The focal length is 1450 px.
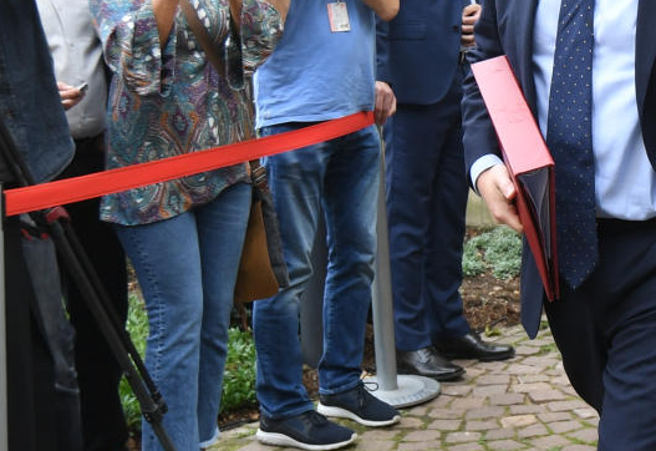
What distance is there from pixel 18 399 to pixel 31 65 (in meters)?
0.88

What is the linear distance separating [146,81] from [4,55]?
0.58 metres

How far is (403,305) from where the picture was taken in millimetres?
5984

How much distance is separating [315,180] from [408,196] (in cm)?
84

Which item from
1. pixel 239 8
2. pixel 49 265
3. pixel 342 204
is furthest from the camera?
pixel 342 204

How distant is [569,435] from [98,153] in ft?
6.41

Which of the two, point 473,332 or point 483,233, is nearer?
point 473,332

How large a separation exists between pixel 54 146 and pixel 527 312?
1421 millimetres

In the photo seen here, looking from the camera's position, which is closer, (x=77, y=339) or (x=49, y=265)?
(x=49, y=265)

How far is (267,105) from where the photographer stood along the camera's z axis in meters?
5.25

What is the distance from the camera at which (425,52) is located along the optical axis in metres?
5.93

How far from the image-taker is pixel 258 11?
14.8ft

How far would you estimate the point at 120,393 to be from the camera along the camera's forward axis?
5.30 m

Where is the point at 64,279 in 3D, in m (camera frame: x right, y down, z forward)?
(-0.89, 0.18, 5.00)

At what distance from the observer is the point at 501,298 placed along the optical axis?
24.0 feet

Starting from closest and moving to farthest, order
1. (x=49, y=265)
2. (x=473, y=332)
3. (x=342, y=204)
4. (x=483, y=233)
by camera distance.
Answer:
(x=49, y=265) → (x=342, y=204) → (x=473, y=332) → (x=483, y=233)

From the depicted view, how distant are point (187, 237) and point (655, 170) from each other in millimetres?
1818

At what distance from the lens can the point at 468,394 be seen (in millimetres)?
5841

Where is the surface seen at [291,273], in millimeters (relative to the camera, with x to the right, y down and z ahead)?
(-126, 168, 5145)

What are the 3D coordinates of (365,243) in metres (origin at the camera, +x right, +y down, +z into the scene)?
(0.14, 0.07, 5.41)

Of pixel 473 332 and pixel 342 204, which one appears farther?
pixel 473 332

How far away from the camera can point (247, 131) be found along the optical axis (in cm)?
467

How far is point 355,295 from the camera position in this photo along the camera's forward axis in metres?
5.45
